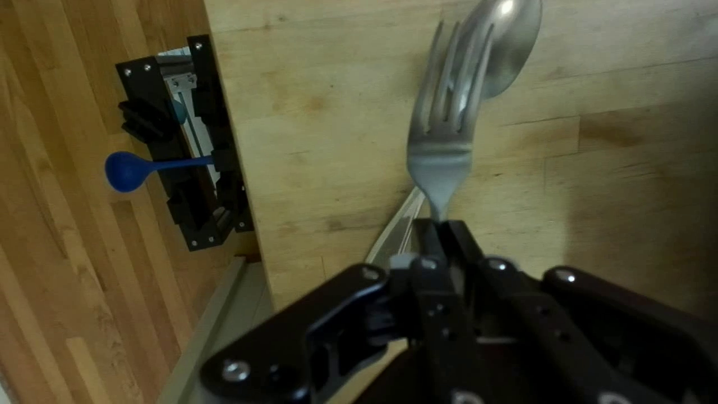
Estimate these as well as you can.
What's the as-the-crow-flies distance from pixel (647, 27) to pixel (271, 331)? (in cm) 26.0
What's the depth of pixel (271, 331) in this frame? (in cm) 9.6
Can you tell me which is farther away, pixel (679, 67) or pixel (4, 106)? pixel (4, 106)
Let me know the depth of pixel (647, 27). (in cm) 23.1
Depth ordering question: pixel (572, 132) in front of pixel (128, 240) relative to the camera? yes
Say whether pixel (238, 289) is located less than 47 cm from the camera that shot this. no
